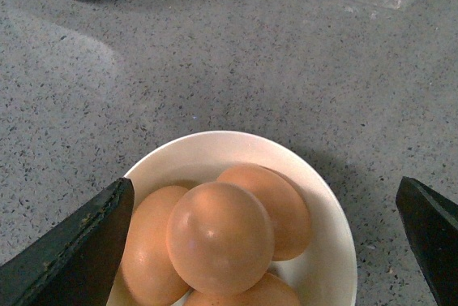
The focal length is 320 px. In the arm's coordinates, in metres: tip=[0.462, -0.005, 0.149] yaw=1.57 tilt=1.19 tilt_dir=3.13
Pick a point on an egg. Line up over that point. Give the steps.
Egg: at (220, 233)
Spot straight below the gripper: (251, 212)
Gap right in the picture ≈ -0.011 m
Gap up in the picture ≈ -0.007 m
Picture right, in the arm's axes = (cos(yaw), sin(yaw)) = (cos(1.57), sin(1.57)) = (0.001, 1.000)
Picture up, in the arm's axes = (-sin(yaw), cos(yaw)) = (-1.000, 0.001)
Move = gap right × picture right + gap up × picture up = -0.011 × (0.001, 1.000) + (-0.007) × (-1.000, 0.001) = (0.007, -0.011) m
Goal = tip + move = (0.462, -0.005) + (0.007, -0.011) = (0.469, -0.016) m
Distance to move = √(0.007² + (-0.011)²) = 0.013 m
Lined up before the move (within 0.02 m)? 0.013 < 0.02, so yes
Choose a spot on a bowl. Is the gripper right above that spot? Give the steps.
Bowl: at (203, 155)
Spot straight below the gripper: (251, 212)
Gap right in the picture ≈ -0.021 m
Gap up in the picture ≈ 0.048 m
Picture right, in the arm's axes = (cos(yaw), sin(yaw)) = (cos(1.57), sin(1.57)) = (0.001, 1.000)
Picture up, in the arm's axes = (-sin(yaw), cos(yaw)) = (-1.000, 0.001)
Move = gap right × picture right + gap up × picture up = -0.021 × (0.001, 1.000) + 0.048 × (-1.000, 0.001) = (-0.048, -0.021) m
Goal = tip + move = (0.462, -0.005) + (-0.048, -0.021) = (0.414, -0.026) m
Distance to move = √((-0.048)² + (-0.021)²) = 0.052 m
Lined up (within 0.02 m)? 0.052 ≥ 0.02, so no
